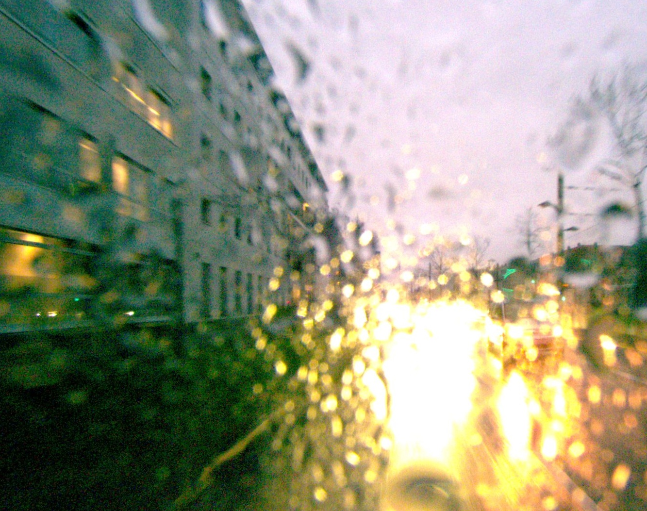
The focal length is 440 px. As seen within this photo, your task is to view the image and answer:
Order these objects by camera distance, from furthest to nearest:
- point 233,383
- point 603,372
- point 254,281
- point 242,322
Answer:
point 254,281 > point 242,322 > point 603,372 > point 233,383

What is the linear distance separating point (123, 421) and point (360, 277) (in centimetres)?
2422

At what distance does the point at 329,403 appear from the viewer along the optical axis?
293 inches

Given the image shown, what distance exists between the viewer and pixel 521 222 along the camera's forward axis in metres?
26.3

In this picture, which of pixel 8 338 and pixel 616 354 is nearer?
pixel 616 354

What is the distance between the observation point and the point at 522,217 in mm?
26476

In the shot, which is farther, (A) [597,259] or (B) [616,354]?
(A) [597,259]

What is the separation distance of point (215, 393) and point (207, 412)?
0.93m

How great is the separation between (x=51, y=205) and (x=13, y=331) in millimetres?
3768

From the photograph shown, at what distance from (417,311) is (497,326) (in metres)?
8.02

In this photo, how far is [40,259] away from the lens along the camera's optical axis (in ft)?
46.5

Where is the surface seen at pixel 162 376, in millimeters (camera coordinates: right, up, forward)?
(-2694, -2101, 7927)

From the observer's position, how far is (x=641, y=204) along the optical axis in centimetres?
1404

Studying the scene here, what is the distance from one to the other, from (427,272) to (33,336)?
57.6 meters

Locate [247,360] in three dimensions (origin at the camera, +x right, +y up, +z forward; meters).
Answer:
(-1.63, -2.39, 10.14)

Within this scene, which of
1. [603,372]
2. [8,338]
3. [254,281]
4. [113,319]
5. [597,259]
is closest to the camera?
[603,372]

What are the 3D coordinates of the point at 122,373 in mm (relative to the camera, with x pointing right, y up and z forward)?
(-3393, -2085, 8104)

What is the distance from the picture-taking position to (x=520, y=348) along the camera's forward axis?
11491mm

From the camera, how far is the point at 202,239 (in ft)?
81.2

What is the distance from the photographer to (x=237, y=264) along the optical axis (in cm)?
3003

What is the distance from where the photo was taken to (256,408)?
6594 mm

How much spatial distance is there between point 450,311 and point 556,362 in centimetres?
2246

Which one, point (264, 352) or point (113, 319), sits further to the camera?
point (113, 319)
